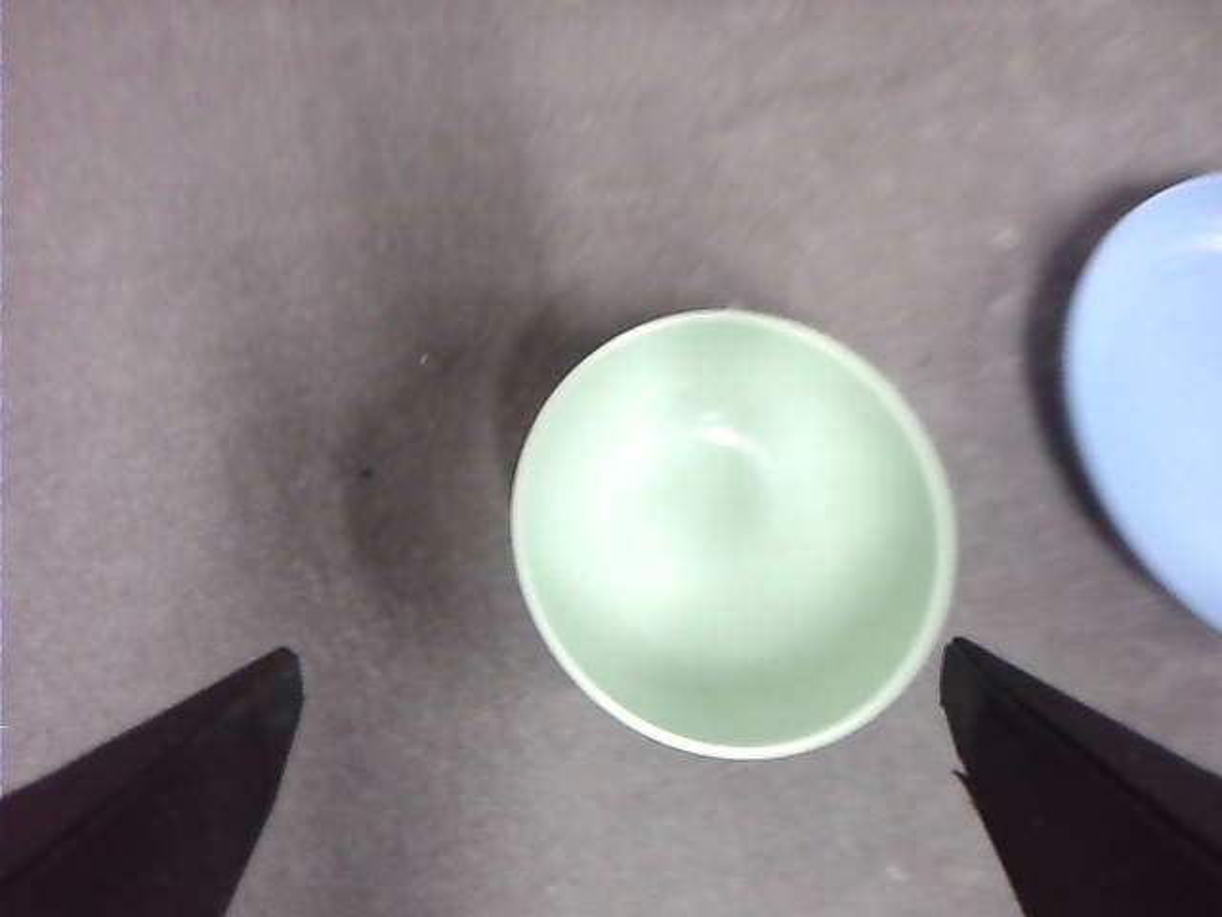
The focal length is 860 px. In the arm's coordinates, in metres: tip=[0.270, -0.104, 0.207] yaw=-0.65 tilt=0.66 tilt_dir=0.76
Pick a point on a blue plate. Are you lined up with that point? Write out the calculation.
Blue plate: at (1167, 384)
Where the gripper would land, going straight down: (566, 701)
Error right in the picture ≈ 0.239 m
Error up in the picture ≈ 0.120 m
Picture right, in the arm's axes = (cos(yaw), sin(yaw)) = (cos(-0.65), sin(-0.65)) = (0.796, -0.605)
Picture up, in the arm's axes = (-sin(yaw), cos(yaw)) = (0.605, 0.796)
Move = error right × picture right + error up × picture up = 0.239 × (0.796, -0.605) + 0.120 × (0.605, 0.796) = (0.263, -0.049) m
New position = tip + move = (0.270, -0.104) + (0.263, -0.049) = (0.533, -0.153) m
Length of the move = √(0.263² + (-0.049)²) = 0.268 m
Lined up (within 0.02 m)? 0.268 ≥ 0.02, so no
